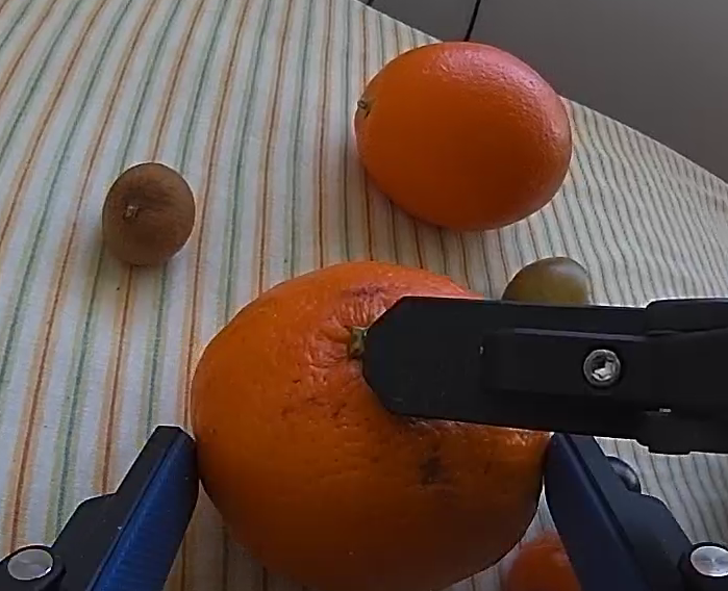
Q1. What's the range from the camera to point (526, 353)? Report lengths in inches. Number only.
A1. 3.2

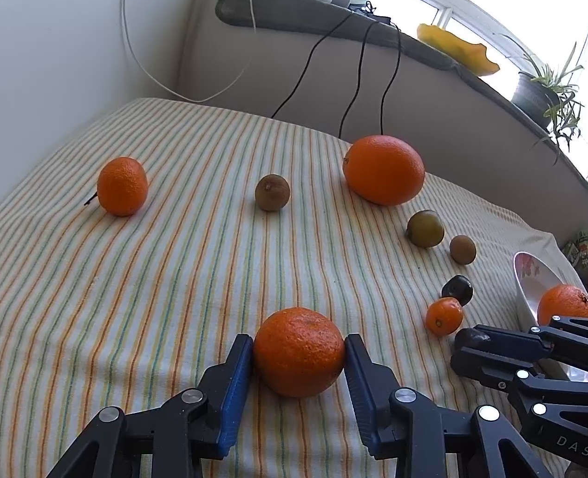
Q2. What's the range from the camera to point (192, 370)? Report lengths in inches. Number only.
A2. 4.1

